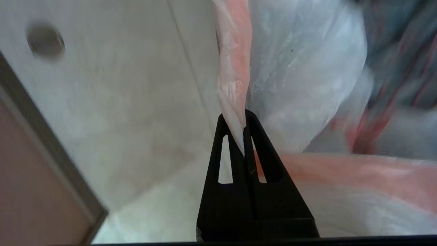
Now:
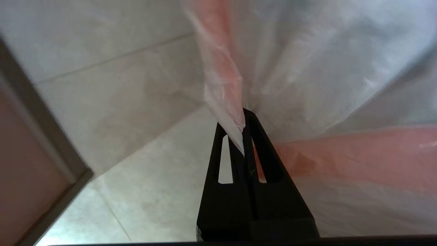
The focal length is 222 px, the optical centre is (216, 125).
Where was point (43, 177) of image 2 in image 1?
[71, 222]
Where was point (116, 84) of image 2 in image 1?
[129, 144]
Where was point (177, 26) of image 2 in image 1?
[176, 101]
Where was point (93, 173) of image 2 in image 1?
[108, 212]
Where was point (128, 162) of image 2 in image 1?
[138, 202]
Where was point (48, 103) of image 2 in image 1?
[74, 159]
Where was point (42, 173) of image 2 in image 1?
[70, 218]
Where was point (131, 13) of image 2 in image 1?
[141, 93]
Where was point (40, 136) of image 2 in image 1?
[68, 188]
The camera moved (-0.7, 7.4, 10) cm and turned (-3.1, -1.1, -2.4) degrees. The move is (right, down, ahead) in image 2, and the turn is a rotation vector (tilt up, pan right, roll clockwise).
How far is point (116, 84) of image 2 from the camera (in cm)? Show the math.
Match in image 1: (129, 144)
Lens distortion: small
Without the rotation = (129, 144) rotated by (3.1, 1.1, 2.4) degrees = (134, 128)
Disparity in y = 128 - 84 = 44 px
Pixels from centre = 128 - 125 = 3 px
Depth = (focal length × move down - pixels from centre × move ahead) / disparity = (222 × 7.4 - 3 × 10) / 44 = (1642.8 - 30) / 44 = 1612.8 / 44 = 36.7 cm
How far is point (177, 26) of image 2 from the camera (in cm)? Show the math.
Match in image 1: (176, 101)
Lens distortion: small
Without the rotation = (176, 101) rotated by (3.1, 1.1, 2.4) degrees = (181, 87)
Disparity in y = 87 - 26 = 61 px
Pixels from centre = 87 - 125 = -38 px
Depth = (focal length × move down - pixels from centre × move ahead) / disparity = (222 × 7.4 - (-38) × 10) / 61 = (1642.8 - (-380)) / 61 = 2022.8 / 61 = 33.2 cm
